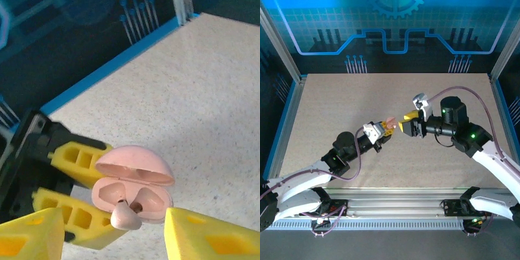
Operator: For this frame, decide whether the end effector is aligned with the case near column 151, row 199 to within 0.05 metres. Return a boolean.
Robot: true
Operator: Tell me how much farther the gripper must advance to line up with the case near column 151, row 199. [m]
Robot: It's 0.046 metres.
